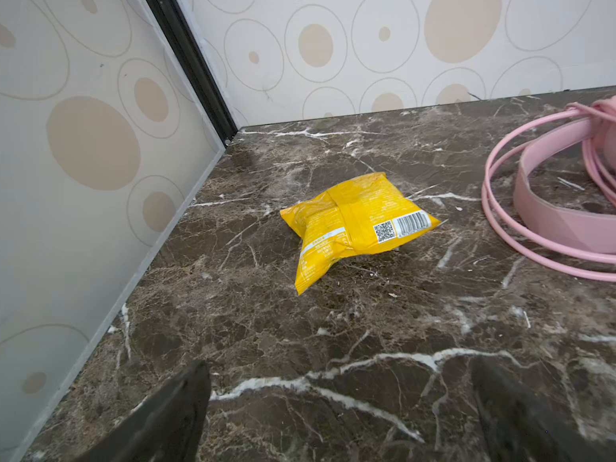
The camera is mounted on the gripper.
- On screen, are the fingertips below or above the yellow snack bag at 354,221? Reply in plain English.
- In the frame, the fingertips are below the yellow snack bag at 354,221.
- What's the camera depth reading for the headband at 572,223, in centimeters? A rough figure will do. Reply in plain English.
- Roughly 21cm.
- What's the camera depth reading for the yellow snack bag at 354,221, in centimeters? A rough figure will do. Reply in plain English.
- Roughly 23cm.
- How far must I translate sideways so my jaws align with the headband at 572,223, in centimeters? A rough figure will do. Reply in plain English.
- My estimate is 19cm to the right.
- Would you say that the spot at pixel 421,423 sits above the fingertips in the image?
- No.
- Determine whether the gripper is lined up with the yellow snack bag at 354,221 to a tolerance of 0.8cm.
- no
